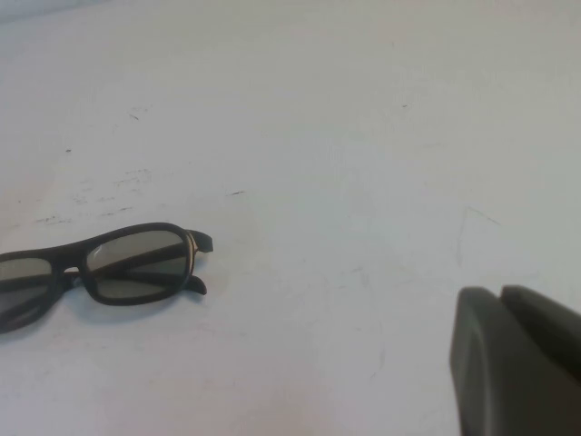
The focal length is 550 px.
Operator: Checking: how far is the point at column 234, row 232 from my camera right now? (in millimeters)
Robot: 380
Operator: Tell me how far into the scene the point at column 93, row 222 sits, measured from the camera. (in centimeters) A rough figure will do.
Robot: 42
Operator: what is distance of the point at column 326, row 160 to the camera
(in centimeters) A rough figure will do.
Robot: 43
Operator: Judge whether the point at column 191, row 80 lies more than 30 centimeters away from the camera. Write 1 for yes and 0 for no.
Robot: 1
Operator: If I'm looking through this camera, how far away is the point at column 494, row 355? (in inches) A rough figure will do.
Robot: 3
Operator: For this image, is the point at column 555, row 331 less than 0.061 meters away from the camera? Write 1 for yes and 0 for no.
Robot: 0
